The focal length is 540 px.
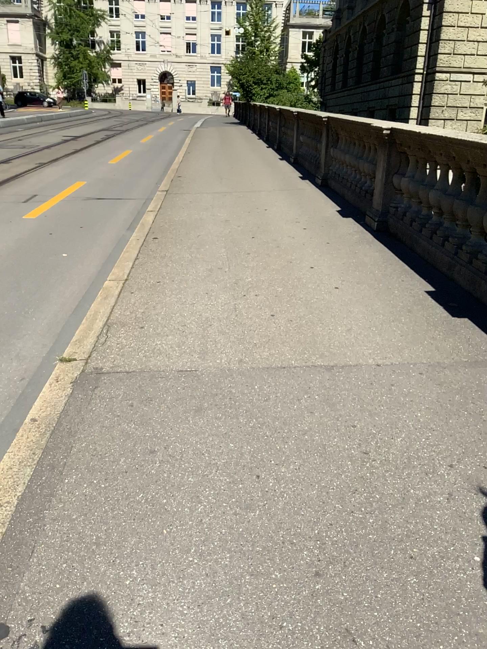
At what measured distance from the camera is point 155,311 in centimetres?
360

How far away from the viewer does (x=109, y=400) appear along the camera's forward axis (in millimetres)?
2584

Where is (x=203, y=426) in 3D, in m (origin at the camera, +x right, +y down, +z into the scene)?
(-0.18, 0.46, 2.39)

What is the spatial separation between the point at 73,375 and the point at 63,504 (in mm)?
995

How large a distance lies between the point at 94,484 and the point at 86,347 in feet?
4.02

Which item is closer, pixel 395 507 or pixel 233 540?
pixel 233 540

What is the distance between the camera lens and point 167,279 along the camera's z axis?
4.13m

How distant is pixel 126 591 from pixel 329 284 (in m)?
2.89

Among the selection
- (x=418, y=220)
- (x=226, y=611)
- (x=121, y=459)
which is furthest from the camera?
(x=418, y=220)

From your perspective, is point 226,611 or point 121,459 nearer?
point 226,611

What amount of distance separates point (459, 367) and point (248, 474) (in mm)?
1448

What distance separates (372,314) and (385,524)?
192 cm

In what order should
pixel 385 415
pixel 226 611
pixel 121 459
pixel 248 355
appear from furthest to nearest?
pixel 248 355 → pixel 385 415 → pixel 121 459 → pixel 226 611

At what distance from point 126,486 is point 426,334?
2.06 metres

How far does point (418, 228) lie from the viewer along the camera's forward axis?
16.0ft

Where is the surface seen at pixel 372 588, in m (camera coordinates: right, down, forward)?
(0.38, 0.79, 1.60)

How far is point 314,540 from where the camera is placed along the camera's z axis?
1.78 m

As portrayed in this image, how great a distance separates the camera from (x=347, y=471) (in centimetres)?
210

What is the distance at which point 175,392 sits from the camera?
265 cm

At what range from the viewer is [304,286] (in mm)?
4031

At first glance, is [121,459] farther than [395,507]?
Yes

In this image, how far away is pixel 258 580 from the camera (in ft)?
5.33

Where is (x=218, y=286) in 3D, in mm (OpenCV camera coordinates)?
(-196, -268, 4016)
